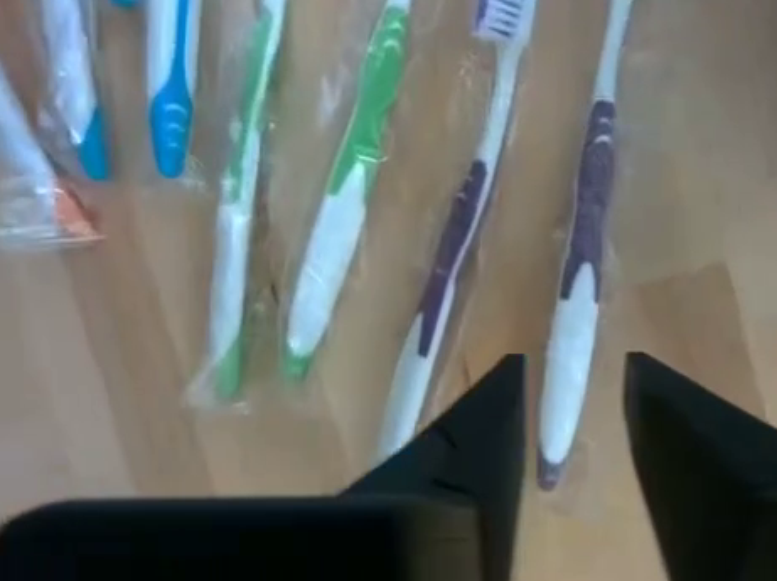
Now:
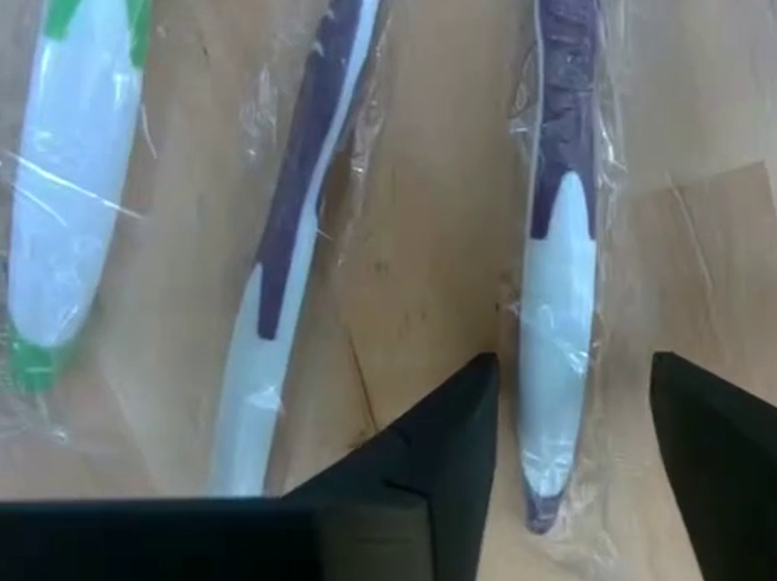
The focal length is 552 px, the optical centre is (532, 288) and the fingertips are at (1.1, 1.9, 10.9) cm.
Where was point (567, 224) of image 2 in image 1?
[581, 292]
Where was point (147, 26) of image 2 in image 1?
[373, 185]
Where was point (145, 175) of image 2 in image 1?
[361, 261]
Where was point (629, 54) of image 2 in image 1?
[632, 197]
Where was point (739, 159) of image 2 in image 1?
[709, 260]
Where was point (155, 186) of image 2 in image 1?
[366, 266]
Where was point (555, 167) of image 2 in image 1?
[577, 259]
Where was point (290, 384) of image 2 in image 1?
[431, 386]
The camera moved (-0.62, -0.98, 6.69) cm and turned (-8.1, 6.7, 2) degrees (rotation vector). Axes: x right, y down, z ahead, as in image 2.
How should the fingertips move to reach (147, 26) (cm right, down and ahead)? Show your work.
In image 1: (373, 185)
Lens distortion: small
Corrected for the turn = (373, 185) rotated by (8.1, -6.7, -2) degrees = (287, 102)
Parallax in x = 287 - 147 = 140 px
Pixels from centre = 287 - 532 = -245 px
Depth = (focal length * move right - pixels from centre * move ahead) / parallax = (552 * (-0.62) - (-245) * 6.69) / 140 = (-342.24 - (-1639.05)) / 140 = 1296.81 / 140 = 9.3 cm
Right of the camera ~ -6.6 cm
Down from the camera ~ -4.5 cm
From the fingertips = (right, down, depth) - fingertips = (-6.6, -4.5, 9.3) - (1.1, 1.9, 10.9) = (-7.7, -6.4, -1.6) cm
Would closing now pinch that exact spot? no
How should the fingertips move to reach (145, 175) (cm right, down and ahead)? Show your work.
In image 1: (361, 261)
Lens distortion: small
Corrected for the turn = (361, 261) rotated by (8.1, -6.7, -2) degrees = (281, 186)
Parallax in x = 281 - 145 = 136 px
Pixels from centre = 281 - 532 = -251 px
Depth = (focal length * move right - pixels from centre * move ahead) / parallax = (552 * (-0.62) - (-251) * 6.69) / 136 = (-342.24 - (-1679.19)) / 136 = 1336.95 / 136 = 9.8 cm
Right of the camera = (x - centre x) * depth / focal length = (145 - 532) * 9.8 / 552 = -6.9 cm
Down from the camera = (y - centre y) * depth / focal length = (175 - 288) * 9.8 / 552 = -2.0 cm
From the fingertips = (right, down, depth) - fingertips = (-6.9, -2.0, 9.8) - (1.1, 1.9, 10.9) = (-8.0, -3.9, -1.1) cm
Would closing now pinch that exact spot? no
